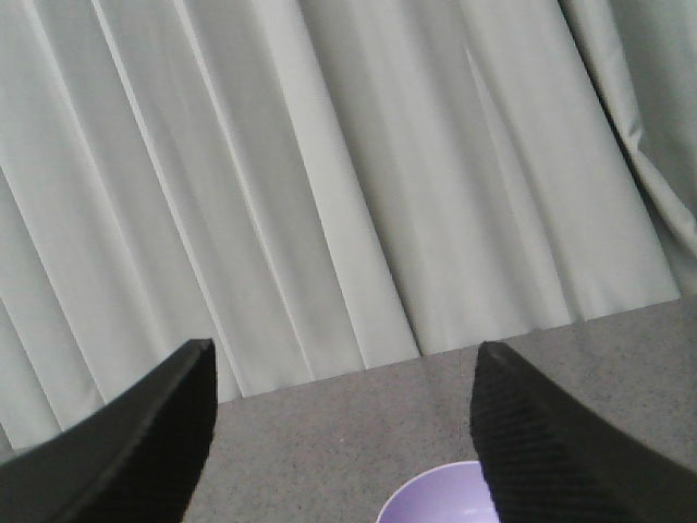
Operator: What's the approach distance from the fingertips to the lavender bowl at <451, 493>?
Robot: 25.6 centimetres.
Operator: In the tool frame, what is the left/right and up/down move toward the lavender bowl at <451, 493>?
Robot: Right 9.2 centimetres; down 29.7 centimetres.
